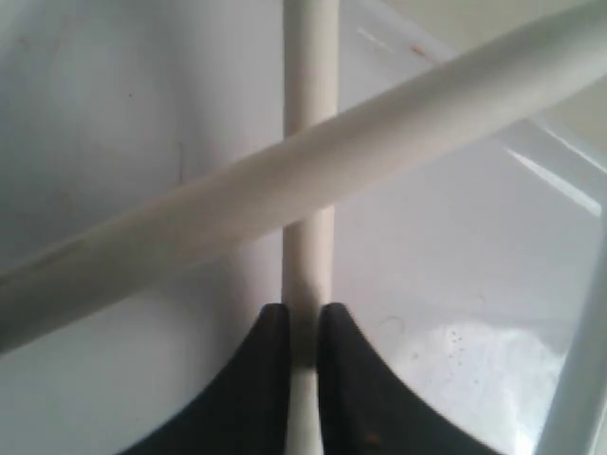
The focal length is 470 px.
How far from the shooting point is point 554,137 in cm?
18.3

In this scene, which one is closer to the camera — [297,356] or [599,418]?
[297,356]

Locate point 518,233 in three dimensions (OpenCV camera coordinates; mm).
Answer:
(84, 10, 182)

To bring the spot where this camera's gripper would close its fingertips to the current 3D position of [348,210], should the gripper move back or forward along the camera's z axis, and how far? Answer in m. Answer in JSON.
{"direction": "forward", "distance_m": 0.038}

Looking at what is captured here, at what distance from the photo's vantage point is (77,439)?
0.430 feet

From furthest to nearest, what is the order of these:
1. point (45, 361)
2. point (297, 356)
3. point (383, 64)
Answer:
point (383, 64) > point (45, 361) > point (297, 356)

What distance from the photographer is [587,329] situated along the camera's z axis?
19.3 centimetres

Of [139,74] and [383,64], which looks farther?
[383,64]

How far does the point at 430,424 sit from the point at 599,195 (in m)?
0.17

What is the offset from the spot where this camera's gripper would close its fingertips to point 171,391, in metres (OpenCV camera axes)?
(-0.040, 0.020, 0.019)

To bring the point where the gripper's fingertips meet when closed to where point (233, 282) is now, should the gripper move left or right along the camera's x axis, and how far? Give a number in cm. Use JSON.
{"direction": "left", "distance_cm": 2.3}

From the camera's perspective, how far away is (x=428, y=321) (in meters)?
0.17

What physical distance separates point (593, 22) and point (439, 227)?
88 mm

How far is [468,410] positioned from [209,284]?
10.8 centimetres

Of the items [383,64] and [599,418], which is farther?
[599,418]

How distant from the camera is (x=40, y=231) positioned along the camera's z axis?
12.8 cm

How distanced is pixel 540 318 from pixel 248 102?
140 mm

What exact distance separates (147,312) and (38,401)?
0.04m

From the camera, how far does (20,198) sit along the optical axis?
127 mm

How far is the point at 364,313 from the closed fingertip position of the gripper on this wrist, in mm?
45

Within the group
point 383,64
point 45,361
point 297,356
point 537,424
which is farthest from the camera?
point 537,424

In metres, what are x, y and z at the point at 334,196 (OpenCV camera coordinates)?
(0.008, -0.003, 0.109)

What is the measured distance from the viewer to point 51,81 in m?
0.13

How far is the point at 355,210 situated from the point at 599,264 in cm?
11.4

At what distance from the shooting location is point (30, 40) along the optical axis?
12.8 centimetres

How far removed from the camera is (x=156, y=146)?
13.8cm

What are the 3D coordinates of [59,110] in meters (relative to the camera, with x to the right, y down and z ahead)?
(-0.067, -0.027, 0.130)
